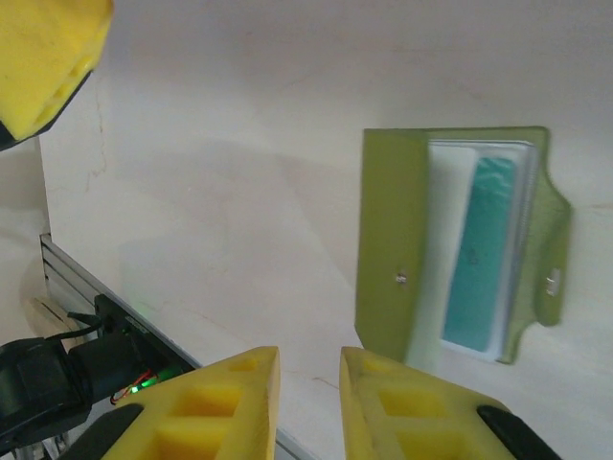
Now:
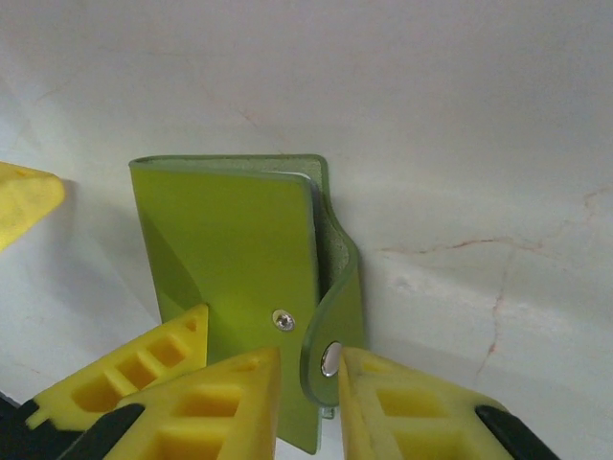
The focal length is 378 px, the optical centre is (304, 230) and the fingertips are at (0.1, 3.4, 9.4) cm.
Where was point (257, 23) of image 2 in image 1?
[503, 25]
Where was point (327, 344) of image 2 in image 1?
[546, 273]
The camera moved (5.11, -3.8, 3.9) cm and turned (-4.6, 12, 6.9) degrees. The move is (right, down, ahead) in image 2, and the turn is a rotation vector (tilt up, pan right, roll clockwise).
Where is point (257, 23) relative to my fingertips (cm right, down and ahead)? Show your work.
Match in image 1: (503, 25)
Lens distortion: small
Without the rotation = (503, 25) rotated by (4.6, -12, -6.9) degrees = (392, -16)
Disparity in x = 392 − 257 = 135 px
Pixels from centre = 392 − 304 = 88 px
Depth = (focal length × move right − pixels from centre × move ahead) ÷ disparity = (378 × 5.11 − 88 × 3.9) ÷ 135 = (1931.58 − 343.2) ÷ 135 = 1588.38 ÷ 135 = 11.8 cm
Right of the camera = (x − centre x) × depth ÷ focal length = (257 − 304) × 11.8 ÷ 378 = -1.5 cm
Down from the camera = (y − centre y) × depth ÷ focal length = (23 − 230) × 11.8 ÷ 378 = -6.5 cm
Offset = (right, down, depth) − fingertips = (-1.5, -6.5, 11.8) − (0.1, 3.4, 9.4) = (-1.6, -9.9, 2.4) cm
Between the fingers? no
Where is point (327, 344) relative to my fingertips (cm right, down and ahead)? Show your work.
Match in image 1: (546, 273)
Lens distortion: small
Without the rotation = (546, 273) rotated by (4.6, -12, -6.9) degrees = (447, 218)
Disparity in y = 218 − 344 = -126 px
Pixels from centre = 218 − 230 = -12 px
Depth = (focal length × move down − pixels from centre × move ahead) ÷ disparity = (378 × (-3.8) − (-12) × 3.9) ÷ (-126) = (-1436.4 − (-46.8)) ÷ (-126) = -1389.6 ÷ (-126) = 11.0 cm
Right of the camera = (x − centre x) × depth ÷ focal length = (327 − 304) × 11.0 ÷ 378 = 0.7 cm
Down from the camera = (y − centre y) × depth ÷ focal length = (344 − 230) × 11.0 ÷ 378 = 3.3 cm
Offset = (right, down, depth) − fingertips = (0.7, 3.3, 11.0) − (0.1, 3.4, 9.4) = (0.6, -0.1, 1.6) cm
Between the fingers? maybe
